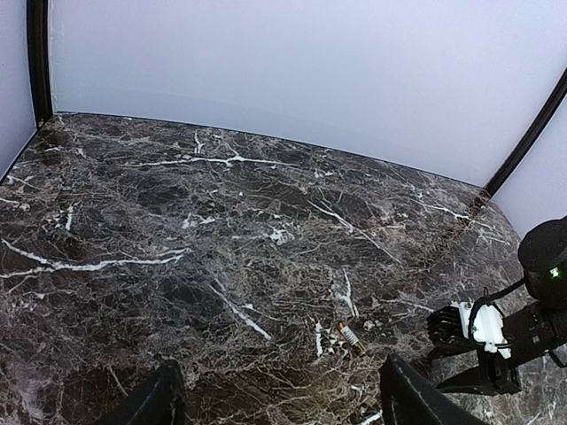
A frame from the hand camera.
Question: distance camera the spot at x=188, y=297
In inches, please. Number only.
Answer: 11.6

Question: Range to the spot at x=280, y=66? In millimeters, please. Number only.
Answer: 490

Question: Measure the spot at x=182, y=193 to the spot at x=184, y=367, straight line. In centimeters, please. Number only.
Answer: 22.9

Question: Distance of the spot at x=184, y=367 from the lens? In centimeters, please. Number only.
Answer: 24.2

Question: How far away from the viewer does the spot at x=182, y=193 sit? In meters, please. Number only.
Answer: 0.394

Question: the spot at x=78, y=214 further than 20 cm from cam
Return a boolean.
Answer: true

